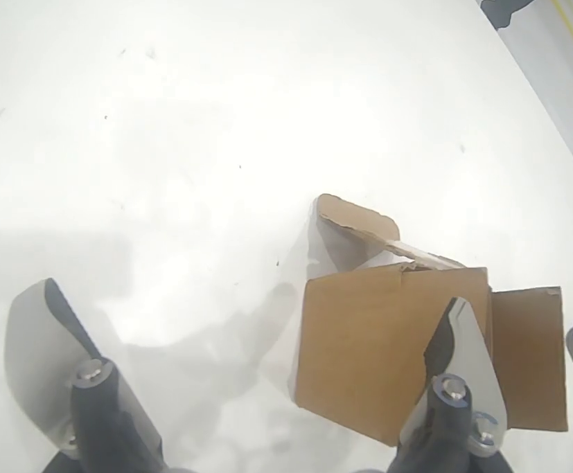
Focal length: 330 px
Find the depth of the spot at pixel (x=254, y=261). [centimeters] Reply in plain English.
As far as I can tell, the spot at pixel (x=254, y=261) is 20.8 centimeters from the camera.
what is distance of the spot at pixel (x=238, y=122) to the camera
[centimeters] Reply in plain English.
The camera is separated from the spot at pixel (x=238, y=122) by 22.1 centimeters.
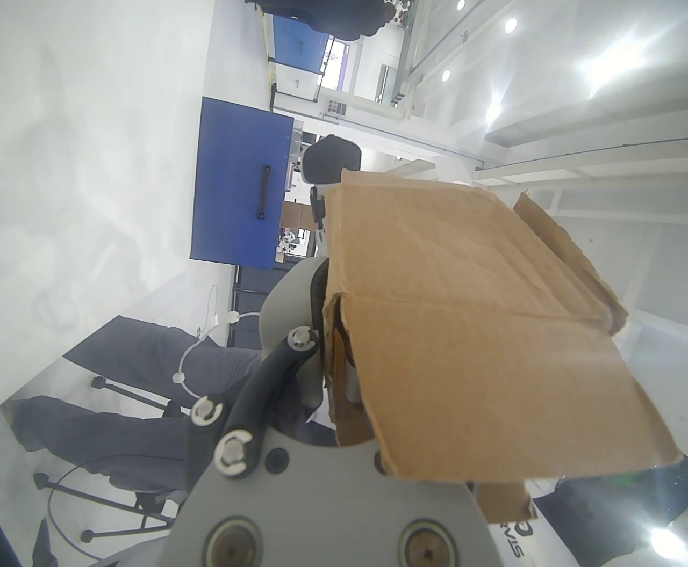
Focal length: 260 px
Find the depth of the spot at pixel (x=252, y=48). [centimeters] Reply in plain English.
As far as I can tell, the spot at pixel (x=252, y=48) is 352.0 centimeters from the camera.
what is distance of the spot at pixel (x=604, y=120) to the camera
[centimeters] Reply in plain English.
The camera is separated from the spot at pixel (x=604, y=120) by 363.6 centimeters.
